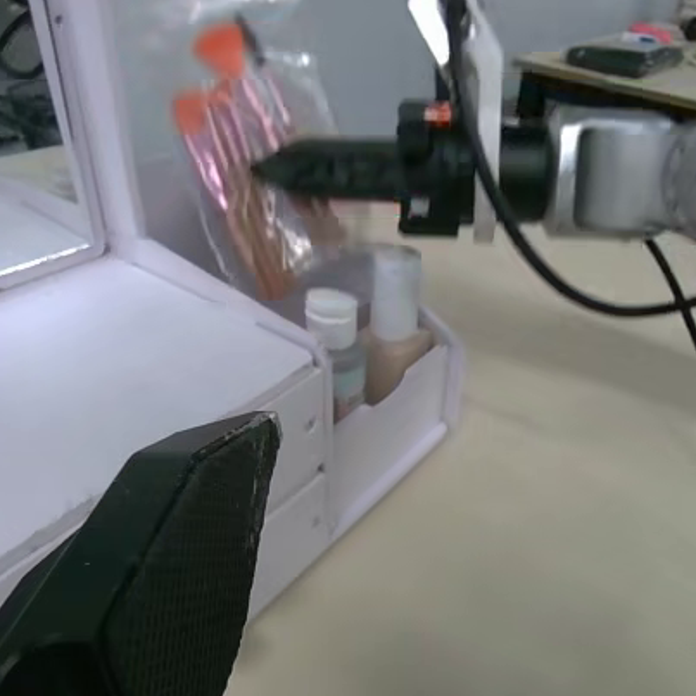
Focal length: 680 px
Query: What is the position of the beige bottle in centimetres, measured from the camera along the axes x right, y down, z forward?
Result: (-2.5, -1.8, 35.3)
